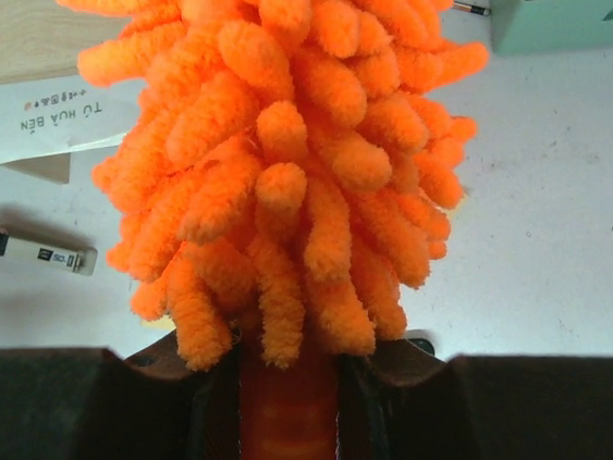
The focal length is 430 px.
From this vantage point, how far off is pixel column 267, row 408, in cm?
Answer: It's about 9 cm away.
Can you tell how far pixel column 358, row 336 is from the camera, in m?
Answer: Close to 0.08 m.
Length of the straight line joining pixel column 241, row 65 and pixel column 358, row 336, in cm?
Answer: That's roughly 5 cm.
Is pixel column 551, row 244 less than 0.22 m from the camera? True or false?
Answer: false
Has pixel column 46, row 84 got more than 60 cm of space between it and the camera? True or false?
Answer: false
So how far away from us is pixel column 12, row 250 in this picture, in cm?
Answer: Estimated at 48 cm.
